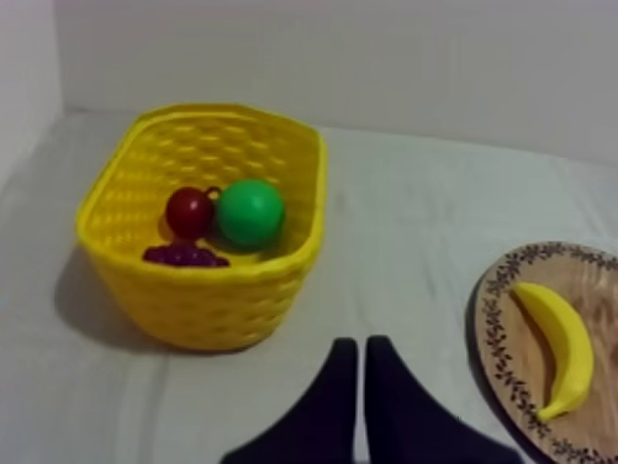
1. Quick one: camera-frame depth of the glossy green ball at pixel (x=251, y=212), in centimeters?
43.5cm.
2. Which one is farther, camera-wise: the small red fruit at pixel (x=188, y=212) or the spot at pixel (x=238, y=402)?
The small red fruit at pixel (x=188, y=212) is the more distant one.
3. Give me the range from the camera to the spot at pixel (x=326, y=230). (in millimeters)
Depth: 521mm.
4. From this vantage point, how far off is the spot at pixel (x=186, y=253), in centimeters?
That's 39.6cm.
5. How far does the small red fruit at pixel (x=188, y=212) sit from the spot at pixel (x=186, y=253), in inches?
roughly 2.5in
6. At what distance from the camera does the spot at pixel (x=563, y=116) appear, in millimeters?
I'd say 672mm.
